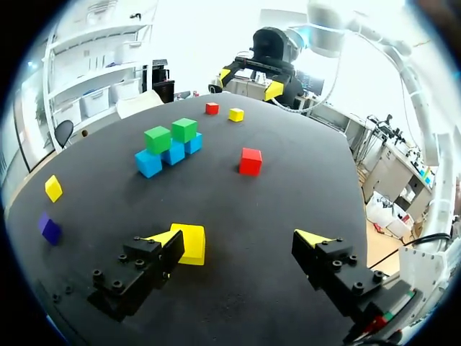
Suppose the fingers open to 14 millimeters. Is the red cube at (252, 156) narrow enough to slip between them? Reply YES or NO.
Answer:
NO.
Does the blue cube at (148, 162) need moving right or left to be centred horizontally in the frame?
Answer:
Right.
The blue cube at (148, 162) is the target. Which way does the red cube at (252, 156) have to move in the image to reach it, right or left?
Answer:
Left.
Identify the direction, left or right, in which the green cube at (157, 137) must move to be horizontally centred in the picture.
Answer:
Right.
